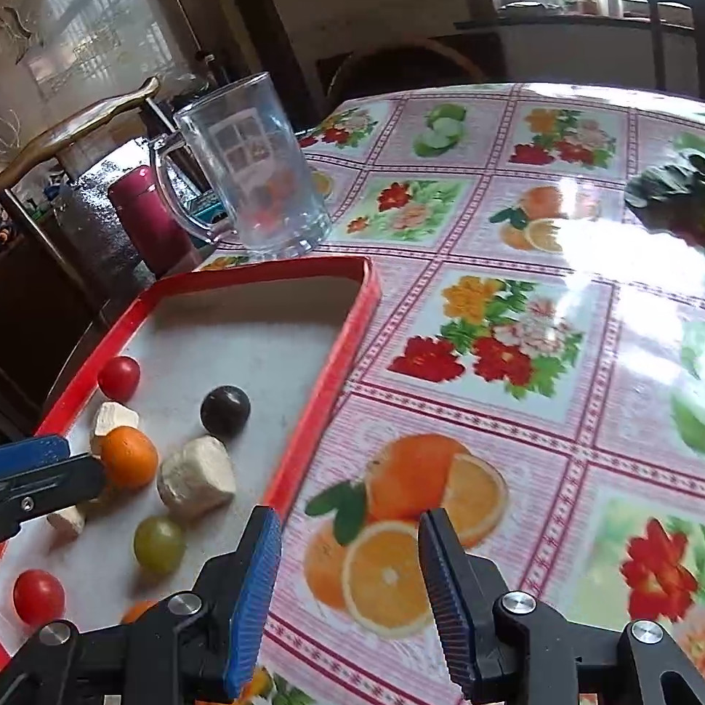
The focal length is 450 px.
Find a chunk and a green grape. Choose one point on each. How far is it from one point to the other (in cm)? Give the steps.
Chunk: at (197, 482), depth ≈ 19.4 cm
Green grape: at (157, 538), depth ≈ 18.6 cm
Difference across the image ≈ 3.2 cm
Depth difference = 19.4 − 18.6 = 0.8 cm
Distance = √(difference across the image² + depth difference²) = √(3.2² + 0.8²) = 3.3 cm
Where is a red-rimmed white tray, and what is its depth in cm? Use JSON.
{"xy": [278, 331], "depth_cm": 29.0}
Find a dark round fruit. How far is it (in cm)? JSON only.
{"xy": [225, 410], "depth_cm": 23.1}
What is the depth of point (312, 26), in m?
1.339
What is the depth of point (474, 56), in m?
1.182
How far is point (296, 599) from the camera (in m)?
0.172
